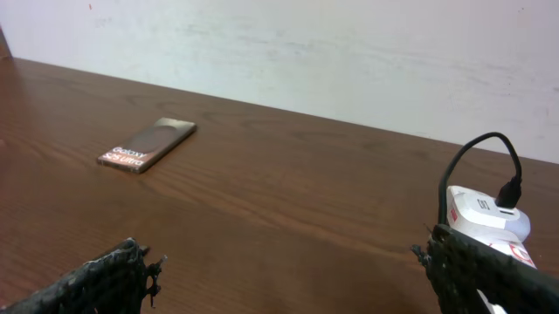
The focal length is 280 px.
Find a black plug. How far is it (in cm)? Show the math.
Location: (509, 193)
Opposite edges: (503, 206), (517, 177)
Size in pixels = √((517 - 503)² + (206 - 177)²) = 32 px
True size ≈ 3.4 cm
Depth = focal length × true size / size in pixels = 280 × 3.4 / 32 = 29.8 cm
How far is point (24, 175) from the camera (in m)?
0.378
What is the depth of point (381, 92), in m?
0.554
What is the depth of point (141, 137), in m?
0.471
